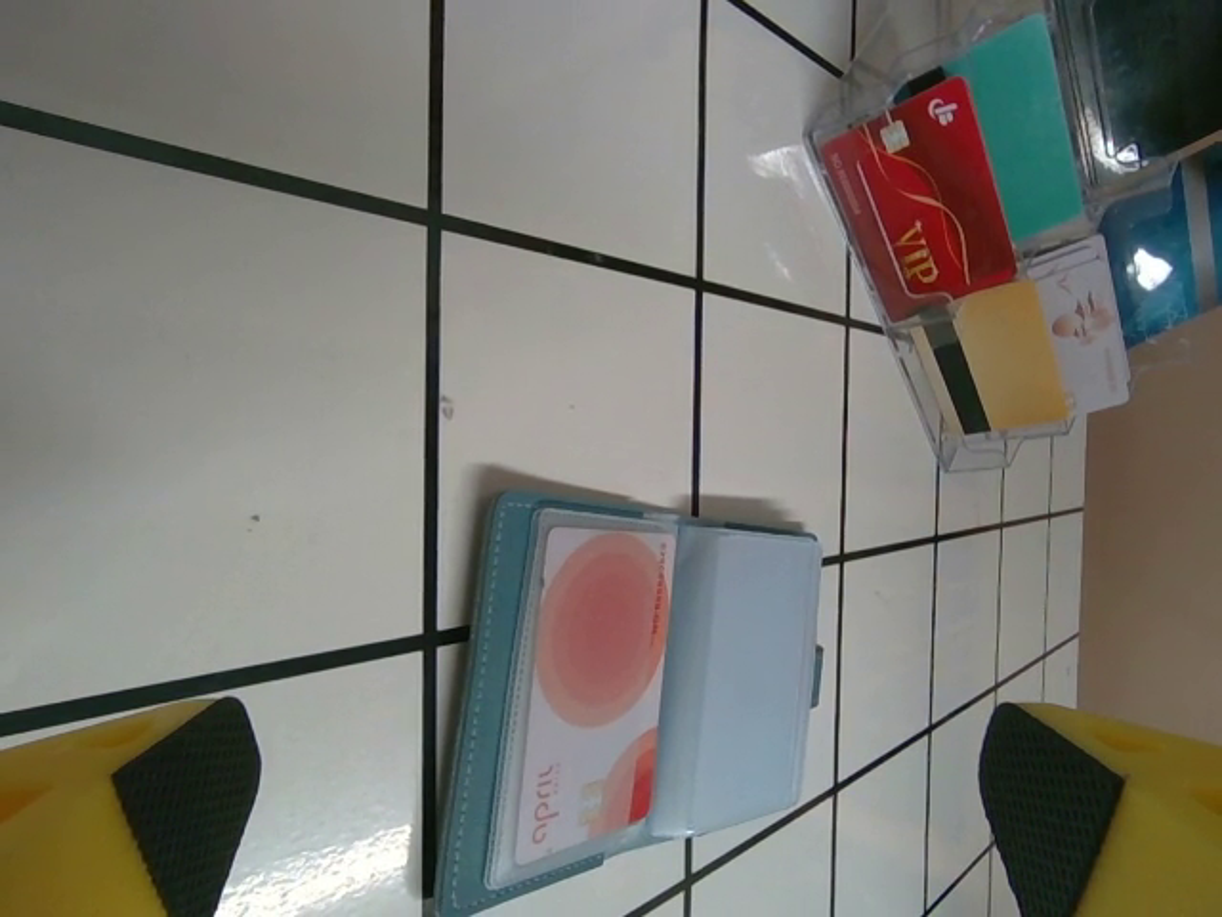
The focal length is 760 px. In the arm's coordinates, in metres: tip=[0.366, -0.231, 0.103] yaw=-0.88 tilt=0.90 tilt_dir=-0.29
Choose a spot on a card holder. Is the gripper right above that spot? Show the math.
Card holder: at (745, 669)
Going straight down, the gripper lands at: (297, 625)
Offset right in the image ≈ 0.142 m
Offset up in the image ≈ -0.034 m
Image right, in the arm's axes = (cos(yaw), sin(yaw)) = (cos(-0.88), sin(-0.88)) = (0.637, -0.771)
Image up, in the arm's axes = (-sin(yaw), cos(yaw)) = (0.771, 0.637)
Move = offset right · image right + offset up · image up = 0.142 · (0.637, -0.771) + (-0.034) · (0.771, 0.637) = (0.064, -0.131) m
Target = tip + move = (0.366, -0.231) + (0.064, -0.131) = (0.430, -0.362) m
Distance to move = √(0.064² + (-0.131)²) = 0.146 m
Lined up (within 0.02 m)? 0.146 ≥ 0.02, so no
